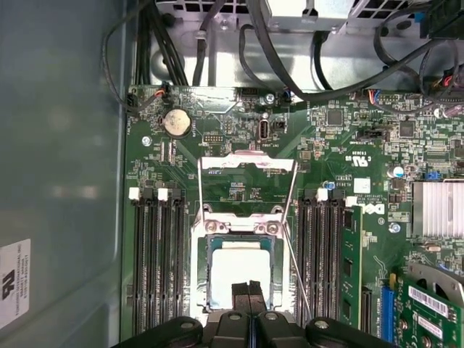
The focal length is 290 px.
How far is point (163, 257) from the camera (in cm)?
21.8
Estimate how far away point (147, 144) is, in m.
0.22
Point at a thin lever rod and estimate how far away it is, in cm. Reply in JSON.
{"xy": [295, 262], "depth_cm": 21.9}
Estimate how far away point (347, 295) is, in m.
0.21
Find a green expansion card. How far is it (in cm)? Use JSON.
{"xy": [428, 305], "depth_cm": 17.8}
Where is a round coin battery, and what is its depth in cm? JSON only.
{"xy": [175, 123], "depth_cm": 21.7}
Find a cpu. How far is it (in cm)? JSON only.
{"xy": [238, 274], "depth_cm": 21.1}
